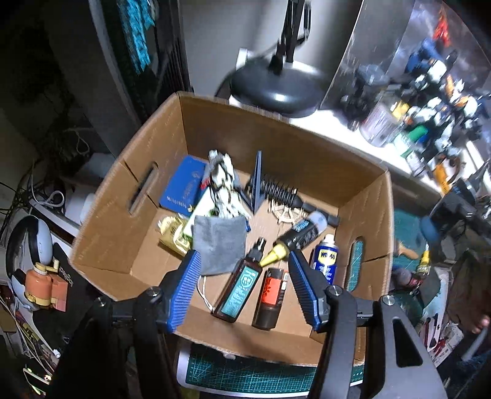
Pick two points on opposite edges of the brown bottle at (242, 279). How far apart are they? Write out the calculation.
Real size: about 3.8 cm
Endpoints: (231, 273), (254, 286)
Size in pixels = sqrt((254 - 231)^2 + (286 - 273)^2) = 26 px
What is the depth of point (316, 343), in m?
0.219
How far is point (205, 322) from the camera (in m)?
0.194
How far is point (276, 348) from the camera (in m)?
0.166
